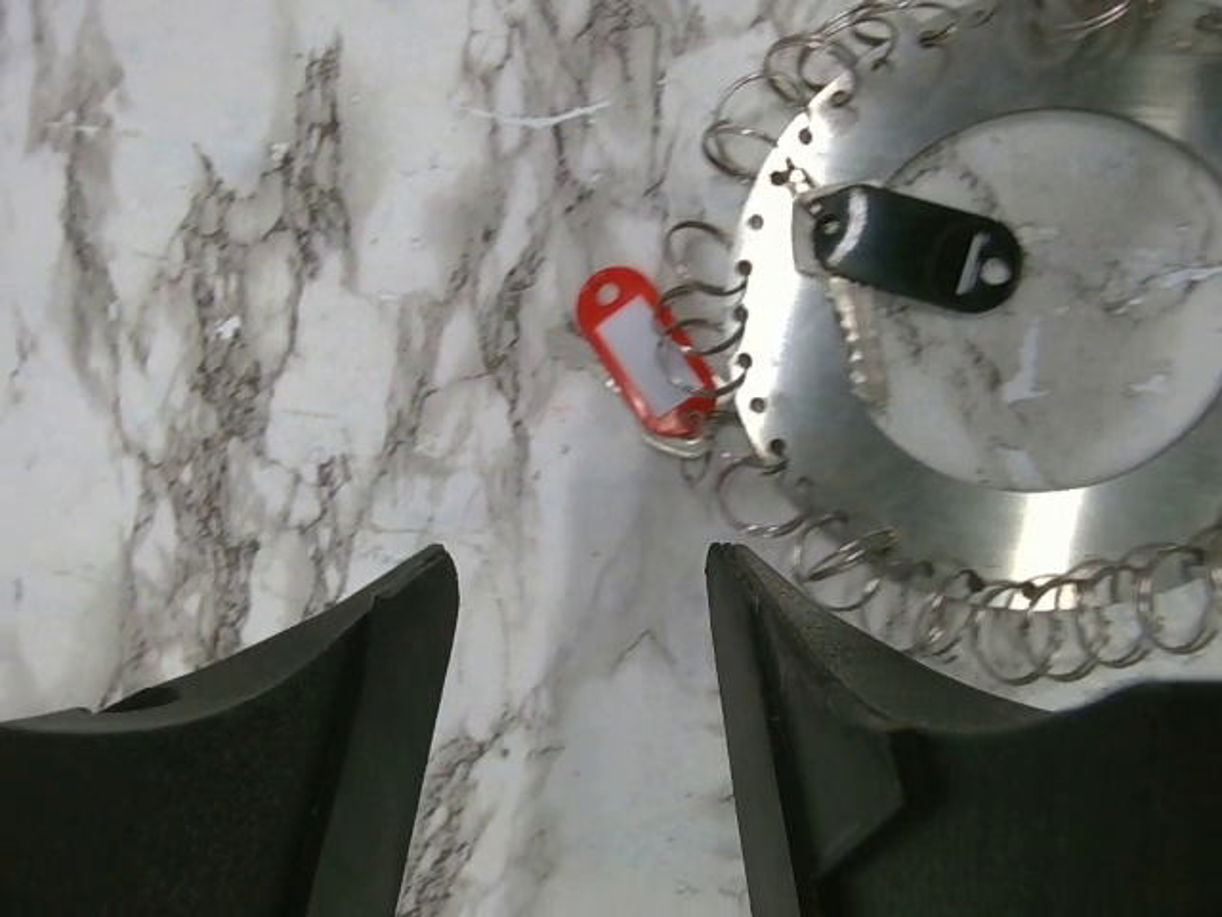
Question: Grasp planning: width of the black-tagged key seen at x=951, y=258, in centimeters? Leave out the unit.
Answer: 2.2

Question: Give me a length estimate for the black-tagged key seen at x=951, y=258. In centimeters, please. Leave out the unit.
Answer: 4.8

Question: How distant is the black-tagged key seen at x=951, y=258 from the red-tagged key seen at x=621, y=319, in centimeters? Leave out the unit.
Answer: 8.0

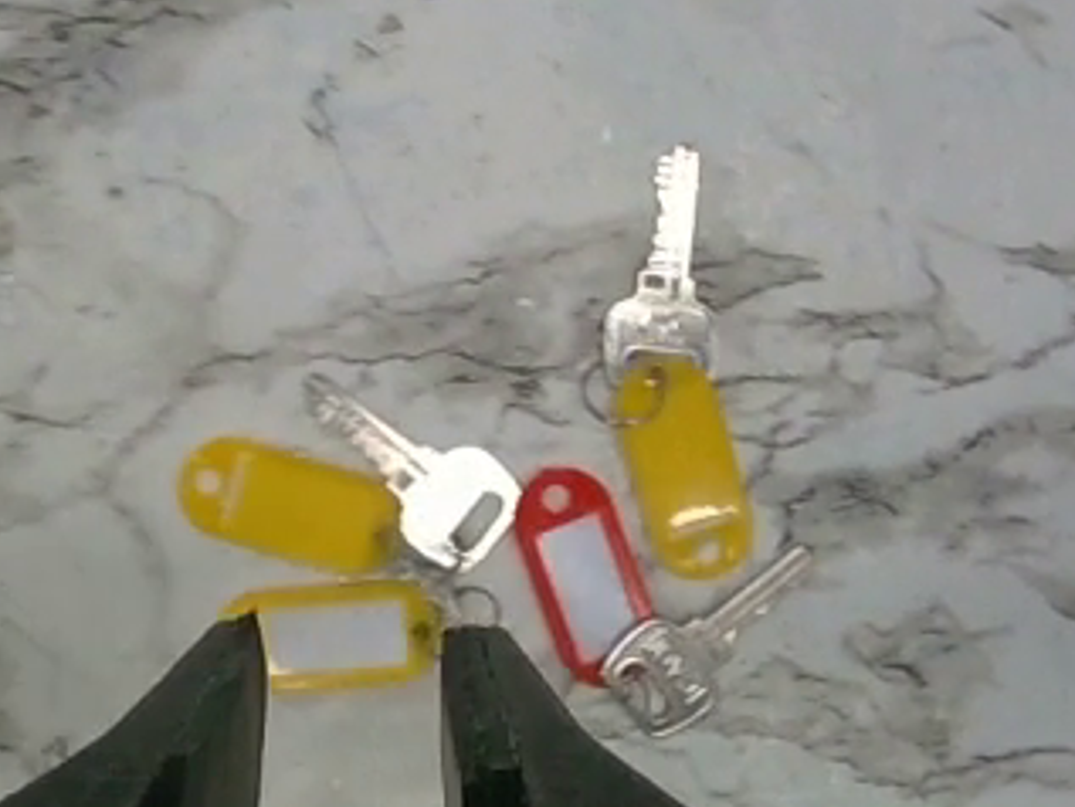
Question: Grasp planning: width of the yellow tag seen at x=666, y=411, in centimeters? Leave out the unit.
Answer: 2.3

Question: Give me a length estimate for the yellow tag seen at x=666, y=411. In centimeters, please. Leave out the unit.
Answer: 4.8

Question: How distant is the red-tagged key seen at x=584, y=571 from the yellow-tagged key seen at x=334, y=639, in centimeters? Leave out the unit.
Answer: 5.6

